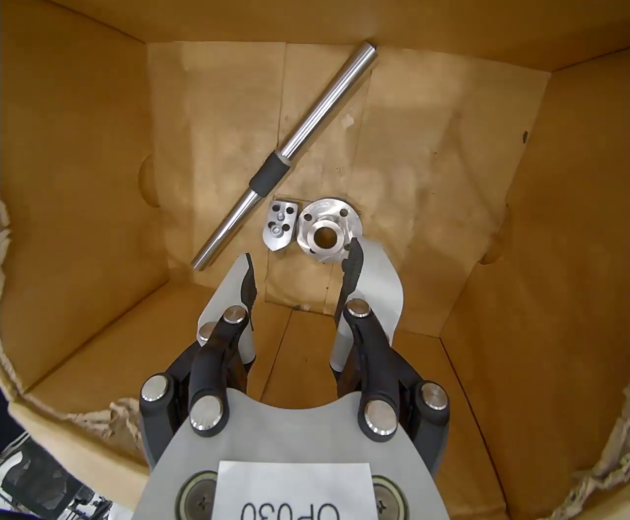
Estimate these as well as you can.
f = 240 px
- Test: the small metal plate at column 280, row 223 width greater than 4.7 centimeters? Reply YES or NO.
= NO
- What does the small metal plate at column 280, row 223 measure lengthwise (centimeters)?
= 4.3
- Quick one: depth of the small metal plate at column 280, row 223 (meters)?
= 0.193
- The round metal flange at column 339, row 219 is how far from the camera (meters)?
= 0.187
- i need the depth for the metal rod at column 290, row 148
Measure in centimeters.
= 17.3
